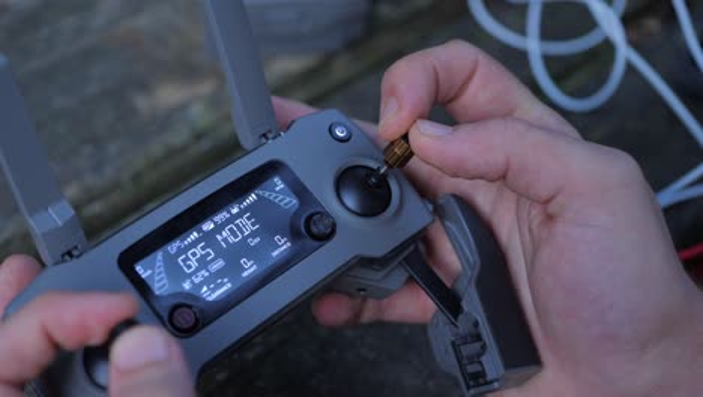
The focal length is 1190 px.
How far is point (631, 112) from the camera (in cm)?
49.4
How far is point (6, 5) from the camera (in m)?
0.52
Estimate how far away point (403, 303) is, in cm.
43.6
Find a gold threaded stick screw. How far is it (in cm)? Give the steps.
Pixel: (394, 158)
Endpoints: (371, 184), (407, 139)
Span in the image = √((407 - 371)² + (184 - 139)²) = 58 px
Real span ≈ 1.9 cm
Depth = focal length · real span / span in the image = 1190 · 1.9 / 58 = 39.0 cm
